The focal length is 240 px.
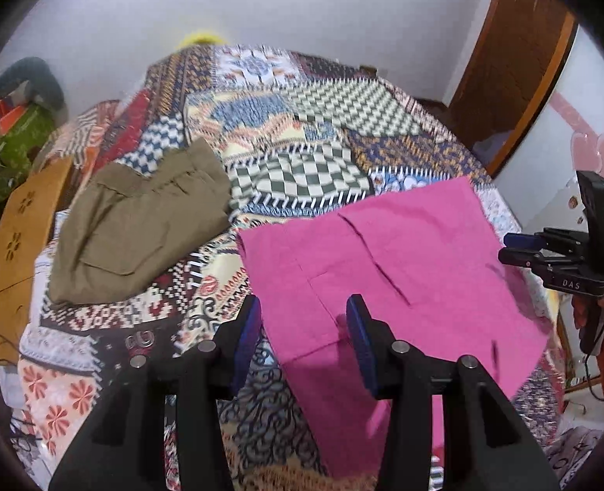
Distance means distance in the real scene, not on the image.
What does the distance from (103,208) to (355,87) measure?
521 mm

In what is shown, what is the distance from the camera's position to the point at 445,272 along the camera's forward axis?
18.8cm

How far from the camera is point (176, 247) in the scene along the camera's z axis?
0.199 metres

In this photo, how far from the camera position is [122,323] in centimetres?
17.8

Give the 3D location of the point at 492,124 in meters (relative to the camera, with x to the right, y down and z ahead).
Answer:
(1.546, -0.971, 1.284)

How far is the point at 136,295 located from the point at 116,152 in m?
0.299

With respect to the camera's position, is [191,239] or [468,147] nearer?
[191,239]

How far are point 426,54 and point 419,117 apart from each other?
166.2 centimetres

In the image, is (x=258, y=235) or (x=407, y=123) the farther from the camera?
(x=407, y=123)

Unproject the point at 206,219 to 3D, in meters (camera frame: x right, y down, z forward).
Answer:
(-0.087, -0.024, 0.205)

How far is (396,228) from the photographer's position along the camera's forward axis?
21.5 cm

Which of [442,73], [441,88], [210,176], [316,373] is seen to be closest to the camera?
[316,373]

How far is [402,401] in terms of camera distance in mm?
52

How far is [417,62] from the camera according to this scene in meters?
1.311

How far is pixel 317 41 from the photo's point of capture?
1.058 metres

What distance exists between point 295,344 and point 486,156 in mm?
1808

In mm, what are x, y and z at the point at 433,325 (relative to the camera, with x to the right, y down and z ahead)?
(95, 59, 148)

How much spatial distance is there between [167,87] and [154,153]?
0.631 ft

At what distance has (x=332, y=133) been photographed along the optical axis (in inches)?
12.49

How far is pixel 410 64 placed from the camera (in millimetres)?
1326

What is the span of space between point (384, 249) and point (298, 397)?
139 mm

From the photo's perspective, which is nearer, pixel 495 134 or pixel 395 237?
pixel 395 237

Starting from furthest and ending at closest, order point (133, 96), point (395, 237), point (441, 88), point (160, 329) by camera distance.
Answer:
point (441, 88)
point (133, 96)
point (395, 237)
point (160, 329)
